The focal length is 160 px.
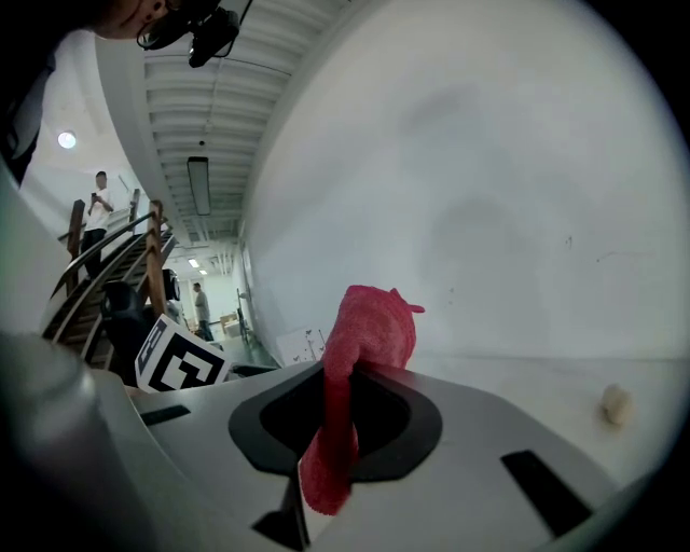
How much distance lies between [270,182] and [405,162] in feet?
3.645

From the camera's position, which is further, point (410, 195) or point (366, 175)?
point (366, 175)

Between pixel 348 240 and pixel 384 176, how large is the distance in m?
0.226

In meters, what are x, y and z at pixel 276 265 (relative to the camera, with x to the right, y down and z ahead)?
(-0.488, -0.093, 1.148)

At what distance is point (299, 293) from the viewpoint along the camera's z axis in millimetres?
904

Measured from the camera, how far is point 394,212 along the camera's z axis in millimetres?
388

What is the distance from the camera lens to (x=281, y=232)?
977 millimetres

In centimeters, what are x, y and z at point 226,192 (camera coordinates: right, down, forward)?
(-172.2, -128.1, 195.7)

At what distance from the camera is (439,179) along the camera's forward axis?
288 mm

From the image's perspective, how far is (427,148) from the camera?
0.285 m

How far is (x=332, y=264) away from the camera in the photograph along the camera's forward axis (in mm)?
615

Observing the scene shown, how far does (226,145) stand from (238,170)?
1.513ft

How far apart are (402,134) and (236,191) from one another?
2.600m

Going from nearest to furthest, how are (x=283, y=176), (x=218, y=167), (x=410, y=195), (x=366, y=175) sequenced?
(x=410, y=195)
(x=366, y=175)
(x=283, y=176)
(x=218, y=167)

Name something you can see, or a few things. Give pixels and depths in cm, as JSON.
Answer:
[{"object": "red cloth", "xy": [341, 380], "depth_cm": 8.5}]

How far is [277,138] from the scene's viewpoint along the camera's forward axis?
899 millimetres

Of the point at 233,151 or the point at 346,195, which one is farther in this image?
the point at 233,151

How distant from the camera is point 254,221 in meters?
1.560
